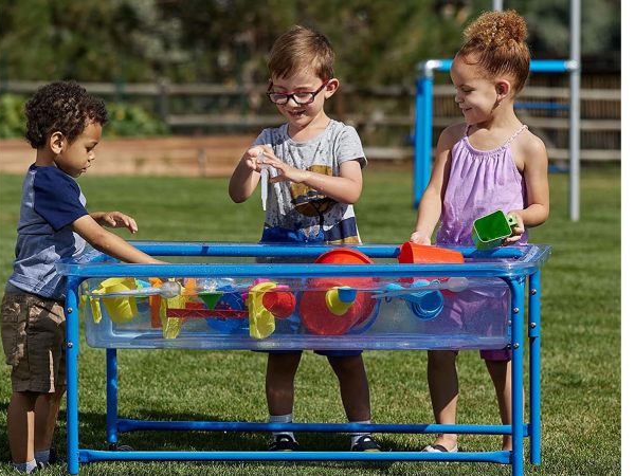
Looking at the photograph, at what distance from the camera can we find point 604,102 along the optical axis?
4896 cm

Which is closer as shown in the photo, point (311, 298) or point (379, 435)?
point (311, 298)

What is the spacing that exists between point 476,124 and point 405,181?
3035 cm

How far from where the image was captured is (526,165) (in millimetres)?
9260

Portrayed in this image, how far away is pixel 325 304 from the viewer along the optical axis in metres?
7.80

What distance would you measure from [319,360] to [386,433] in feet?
10.8

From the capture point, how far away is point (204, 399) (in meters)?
11.5

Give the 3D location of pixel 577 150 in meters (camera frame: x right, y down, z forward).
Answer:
(2.80, -0.94, 28.81)

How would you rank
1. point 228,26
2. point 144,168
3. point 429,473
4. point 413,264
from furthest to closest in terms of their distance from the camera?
point 228,26 > point 144,168 > point 429,473 > point 413,264

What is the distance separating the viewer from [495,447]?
1014 cm

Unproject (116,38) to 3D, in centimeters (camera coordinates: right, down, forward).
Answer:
(-394, -392, 5261)

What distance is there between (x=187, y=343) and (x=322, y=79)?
5.16 ft

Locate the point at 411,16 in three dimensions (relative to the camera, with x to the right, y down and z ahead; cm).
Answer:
(164, -388, 4685)

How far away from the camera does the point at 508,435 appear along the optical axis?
30.5ft

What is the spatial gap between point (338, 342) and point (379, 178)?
1307 inches

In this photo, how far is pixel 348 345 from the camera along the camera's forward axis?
7.89 meters

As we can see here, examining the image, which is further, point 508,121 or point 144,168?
point 144,168

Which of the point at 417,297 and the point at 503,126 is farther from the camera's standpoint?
the point at 503,126

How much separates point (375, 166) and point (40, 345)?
37604mm

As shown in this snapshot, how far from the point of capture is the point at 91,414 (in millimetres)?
10934

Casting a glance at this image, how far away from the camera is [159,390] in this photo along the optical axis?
11.8 meters

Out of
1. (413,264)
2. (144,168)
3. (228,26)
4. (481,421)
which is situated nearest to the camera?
(413,264)

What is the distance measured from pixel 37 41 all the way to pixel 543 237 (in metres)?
22.2
